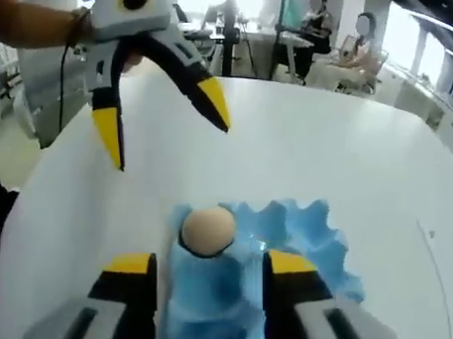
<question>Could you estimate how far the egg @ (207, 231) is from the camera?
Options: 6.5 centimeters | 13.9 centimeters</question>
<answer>13.9 centimeters</answer>
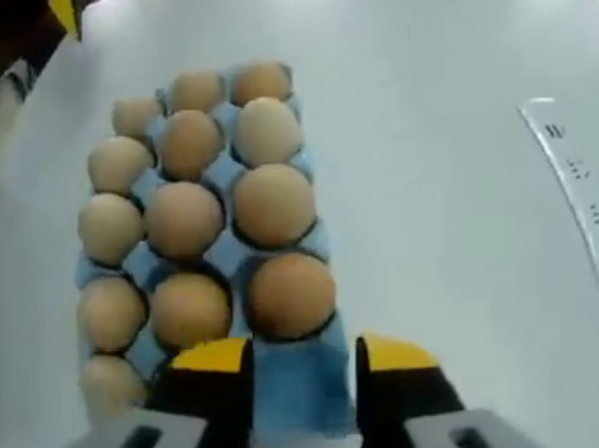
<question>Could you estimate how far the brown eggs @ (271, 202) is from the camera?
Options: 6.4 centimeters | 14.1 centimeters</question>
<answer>14.1 centimeters</answer>
